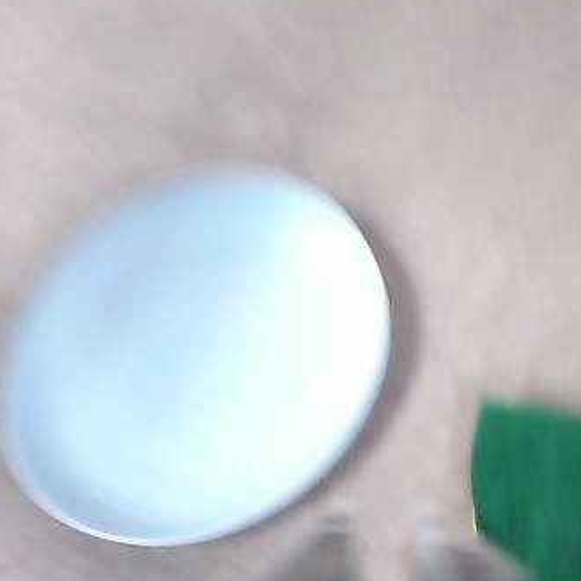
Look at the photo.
<question>Please report the distance between the lens and the plate. Give it in mm. Format: JSON</question>
<answer>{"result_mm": 413}</answer>
<question>With the gripper opened to 400 mm, will the plate fit between the fingers? Format: JSON</question>
<answer>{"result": true}</answer>
